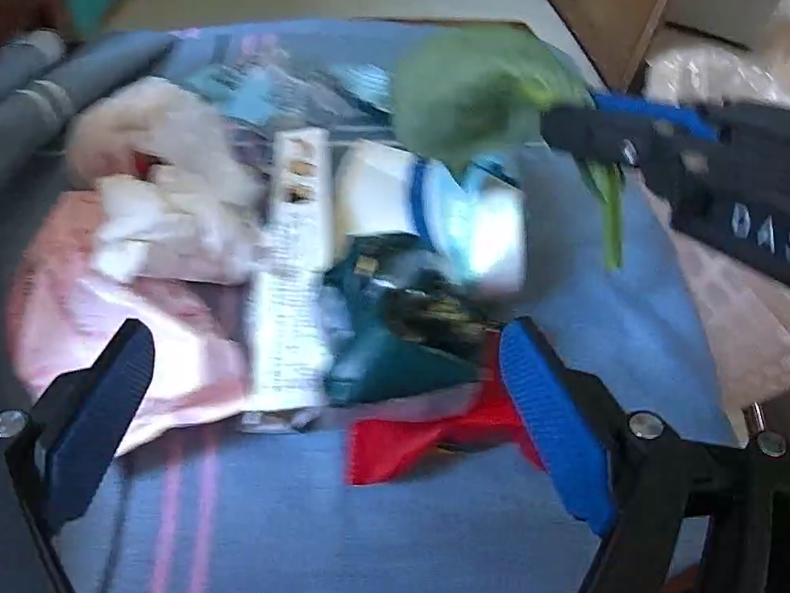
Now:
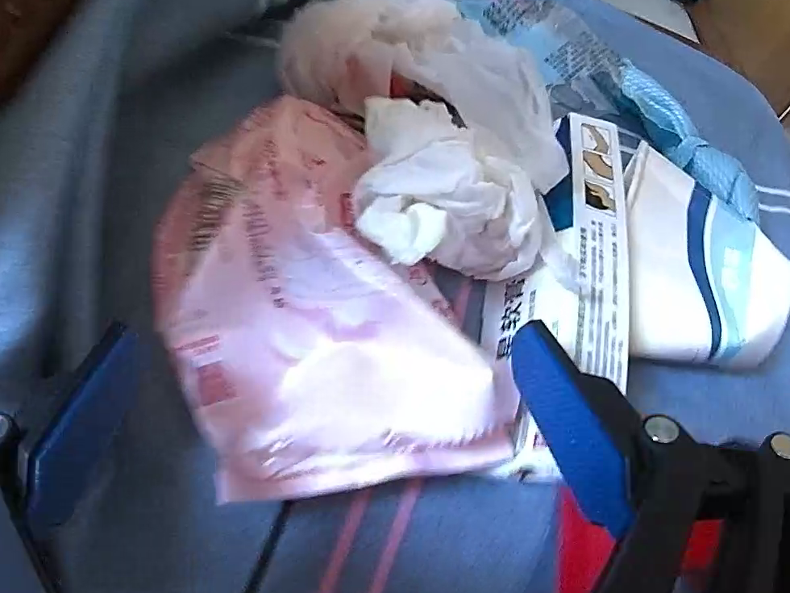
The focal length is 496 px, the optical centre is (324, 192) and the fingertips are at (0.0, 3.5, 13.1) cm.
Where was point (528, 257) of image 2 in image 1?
[243, 257]
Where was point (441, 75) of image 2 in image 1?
[160, 145]
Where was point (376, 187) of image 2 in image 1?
[103, 239]
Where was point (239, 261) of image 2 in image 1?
[51, 310]
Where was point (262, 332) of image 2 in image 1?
[73, 354]
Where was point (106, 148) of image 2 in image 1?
out of view
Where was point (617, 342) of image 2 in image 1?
[313, 300]
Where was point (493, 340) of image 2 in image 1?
[247, 325]
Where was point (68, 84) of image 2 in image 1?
out of view
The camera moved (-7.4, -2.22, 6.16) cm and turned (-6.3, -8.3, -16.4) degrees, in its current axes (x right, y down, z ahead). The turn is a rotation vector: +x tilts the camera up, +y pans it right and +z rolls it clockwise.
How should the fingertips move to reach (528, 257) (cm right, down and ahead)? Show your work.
Match in image 1: (243, 257)
Lens distortion: too large to triangulate
Depth ≈ 14.4 cm
Right of the camera ≈ 6.3 cm
Down from the camera ≈ 2.0 cm
Offset = (right, down, depth) - fingertips = (6.3, 2.0, 14.4) - (0.0, 3.5, 13.1) = (6.3, -1.5, 1.3) cm
Would the fingertips close on that exact spot? no
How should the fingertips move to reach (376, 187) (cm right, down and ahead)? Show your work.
Match in image 1: (103, 239)
Lens distortion: too large to triangulate
Depth ≈ 13.6 cm
Right of the camera = (x - centre x) · depth / focal length = (376 - 324) · 13.6 / 496 = 1.4 cm
Down from the camera = (y - centre y) · depth / focal length = (187 - 192) · 13.6 / 496 = -0.1 cm
Offset = (right, down, depth) - fingertips = (1.4, -0.1, 13.6) - (0.0, 3.5, 13.1) = (1.4, -3.6, 0.5) cm
Would the fingertips close on that exact spot? no
